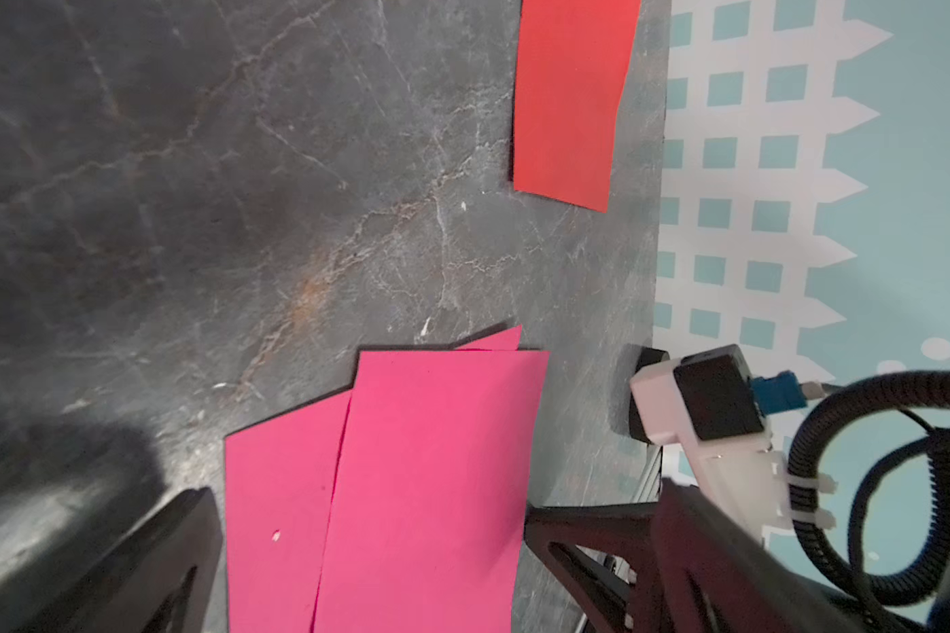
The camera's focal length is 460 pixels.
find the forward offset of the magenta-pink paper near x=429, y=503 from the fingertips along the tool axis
5.9 cm
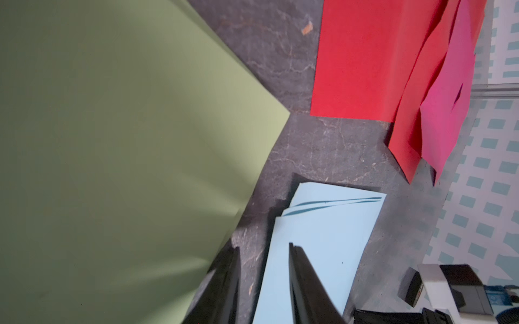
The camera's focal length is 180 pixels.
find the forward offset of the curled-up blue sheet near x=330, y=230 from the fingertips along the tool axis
4.7 cm
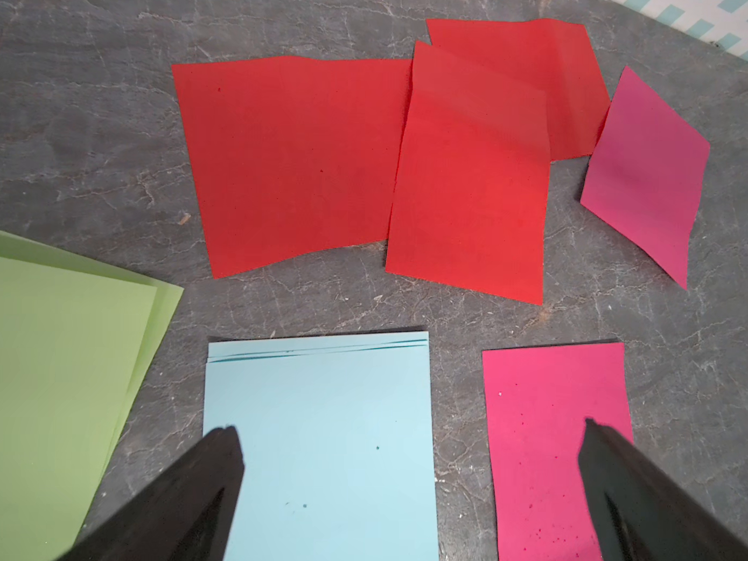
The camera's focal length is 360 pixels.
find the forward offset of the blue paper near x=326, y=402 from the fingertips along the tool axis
11.1 cm
